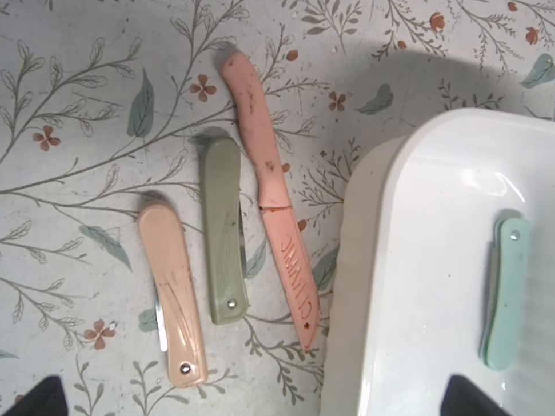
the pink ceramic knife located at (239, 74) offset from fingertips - left 0.7 cm, then up 3.8 cm, then forward 15.7 cm
